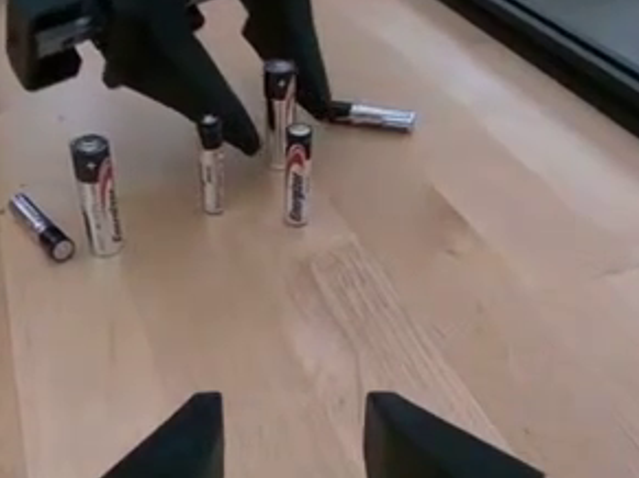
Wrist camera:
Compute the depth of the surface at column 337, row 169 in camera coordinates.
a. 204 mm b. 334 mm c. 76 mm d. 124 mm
b.

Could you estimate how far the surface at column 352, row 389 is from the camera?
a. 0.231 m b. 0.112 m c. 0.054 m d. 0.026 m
a.

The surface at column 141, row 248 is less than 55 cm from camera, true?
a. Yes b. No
a.

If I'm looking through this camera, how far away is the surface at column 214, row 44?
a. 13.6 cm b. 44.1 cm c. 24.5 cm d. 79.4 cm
b.

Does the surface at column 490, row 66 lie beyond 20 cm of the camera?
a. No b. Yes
b.

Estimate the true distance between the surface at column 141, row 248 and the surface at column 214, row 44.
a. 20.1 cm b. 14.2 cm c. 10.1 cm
a.

